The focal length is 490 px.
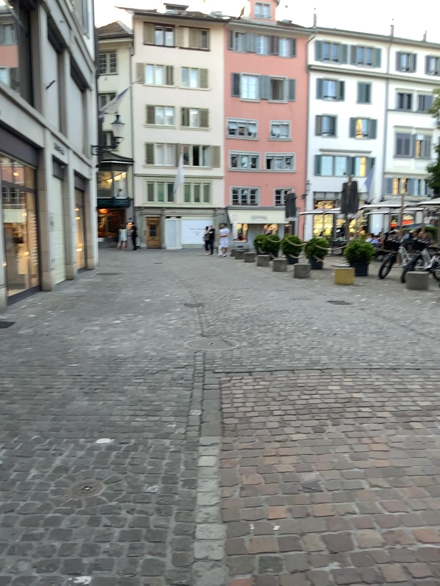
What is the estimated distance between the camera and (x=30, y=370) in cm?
458

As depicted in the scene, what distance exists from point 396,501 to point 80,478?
5.35 feet

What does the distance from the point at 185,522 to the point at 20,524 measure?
0.75 meters

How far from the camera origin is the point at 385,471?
2.63 metres

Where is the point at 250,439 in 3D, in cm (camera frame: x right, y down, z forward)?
(20, 99, 314)

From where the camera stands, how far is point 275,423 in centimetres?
339

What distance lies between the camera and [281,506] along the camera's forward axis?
7.74ft

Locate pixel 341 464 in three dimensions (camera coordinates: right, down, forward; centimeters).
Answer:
(69, 100, 273)

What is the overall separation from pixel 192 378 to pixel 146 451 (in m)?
1.59

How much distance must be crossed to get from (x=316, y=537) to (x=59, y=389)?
2664 millimetres

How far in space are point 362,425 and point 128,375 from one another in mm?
2228

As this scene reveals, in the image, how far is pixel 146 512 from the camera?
2322mm

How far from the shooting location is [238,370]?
4742 mm

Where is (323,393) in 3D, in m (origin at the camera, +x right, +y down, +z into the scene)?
(0.85, 0.88, 3.97)

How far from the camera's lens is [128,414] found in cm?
358

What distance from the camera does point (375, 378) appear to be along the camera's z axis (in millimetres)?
4336

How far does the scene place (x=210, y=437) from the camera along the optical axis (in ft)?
10.5
